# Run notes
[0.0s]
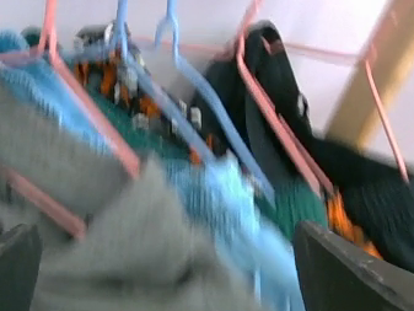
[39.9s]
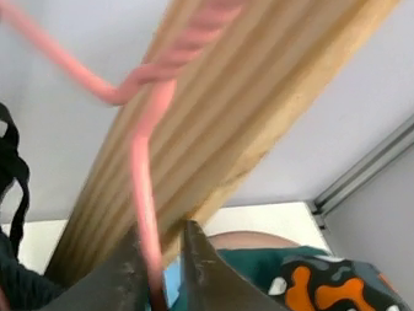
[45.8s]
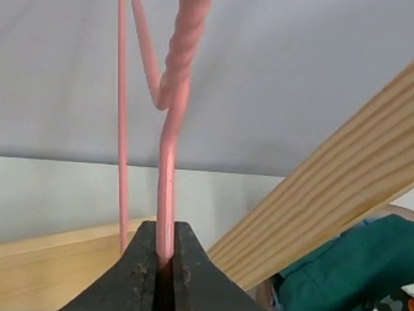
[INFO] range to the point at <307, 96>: 617 millimeters
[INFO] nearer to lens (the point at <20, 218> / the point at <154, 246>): the point at <154, 246>
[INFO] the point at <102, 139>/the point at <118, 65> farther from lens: the point at <102, 139>
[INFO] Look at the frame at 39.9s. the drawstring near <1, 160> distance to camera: 207 millimeters
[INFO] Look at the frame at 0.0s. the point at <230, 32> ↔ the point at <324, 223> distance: 390 millimeters
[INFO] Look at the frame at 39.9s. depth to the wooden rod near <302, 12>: 106 millimeters
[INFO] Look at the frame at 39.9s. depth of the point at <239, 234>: 586 millimeters
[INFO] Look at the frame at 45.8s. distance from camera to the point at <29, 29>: 453 millimeters
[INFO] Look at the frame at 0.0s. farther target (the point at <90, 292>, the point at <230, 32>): the point at <230, 32>
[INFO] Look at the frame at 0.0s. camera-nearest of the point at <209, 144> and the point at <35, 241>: the point at <35, 241>
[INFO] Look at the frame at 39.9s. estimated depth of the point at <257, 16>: 113 millimeters
